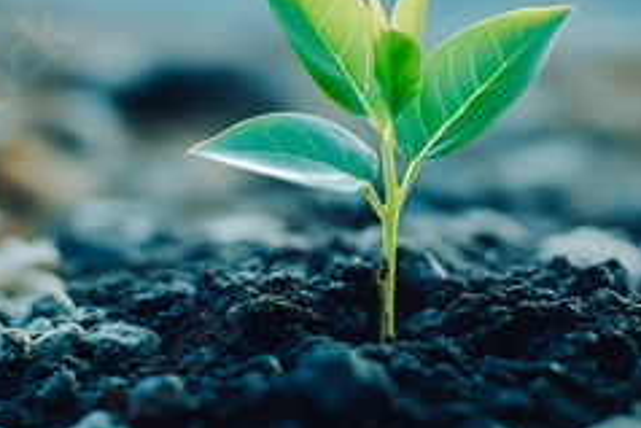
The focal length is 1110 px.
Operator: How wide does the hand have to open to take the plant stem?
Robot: 0.3 centimeters.
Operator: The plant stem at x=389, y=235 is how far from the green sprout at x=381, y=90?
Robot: 3.4 centimeters.
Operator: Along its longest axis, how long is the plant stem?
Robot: 5.0 centimeters.
